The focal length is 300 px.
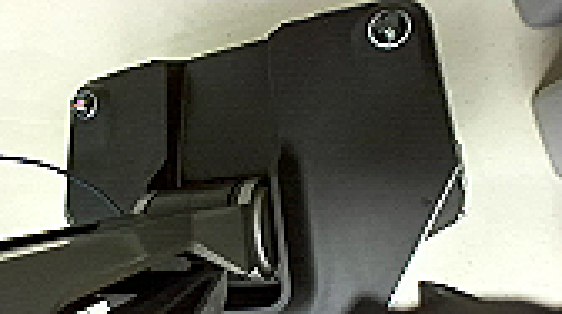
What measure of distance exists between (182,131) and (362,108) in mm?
312

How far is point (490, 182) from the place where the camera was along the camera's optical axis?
0.605 metres

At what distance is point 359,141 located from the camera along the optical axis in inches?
15.90

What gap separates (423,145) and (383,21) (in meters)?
0.172

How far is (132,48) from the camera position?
0.879m

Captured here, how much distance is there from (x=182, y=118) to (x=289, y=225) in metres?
0.285

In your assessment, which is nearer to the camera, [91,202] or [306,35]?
[306,35]

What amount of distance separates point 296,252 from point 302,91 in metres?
0.222

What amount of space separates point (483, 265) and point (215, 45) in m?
0.802

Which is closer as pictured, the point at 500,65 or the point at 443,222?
the point at 443,222

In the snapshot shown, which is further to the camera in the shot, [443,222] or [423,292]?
[443,222]

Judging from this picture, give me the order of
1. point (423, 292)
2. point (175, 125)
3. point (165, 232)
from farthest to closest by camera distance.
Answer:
point (175, 125) → point (165, 232) → point (423, 292)

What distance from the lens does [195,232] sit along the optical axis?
0.270m

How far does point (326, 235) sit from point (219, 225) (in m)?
0.153

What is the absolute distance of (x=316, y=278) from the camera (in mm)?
381

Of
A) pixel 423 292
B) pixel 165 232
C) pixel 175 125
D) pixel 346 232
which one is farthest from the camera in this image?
pixel 175 125

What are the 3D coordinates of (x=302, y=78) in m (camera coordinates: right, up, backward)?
(0.033, 0.114, -0.437)

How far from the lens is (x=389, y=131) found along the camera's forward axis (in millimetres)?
397

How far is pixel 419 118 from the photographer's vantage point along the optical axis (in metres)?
0.389

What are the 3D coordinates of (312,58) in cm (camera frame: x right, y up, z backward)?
(4.7, 14.3, -43.7)

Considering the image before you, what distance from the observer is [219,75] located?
0.545 metres

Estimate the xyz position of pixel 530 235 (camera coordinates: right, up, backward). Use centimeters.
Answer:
(48.1, -15.2, -58.0)

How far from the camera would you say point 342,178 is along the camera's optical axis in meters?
0.400
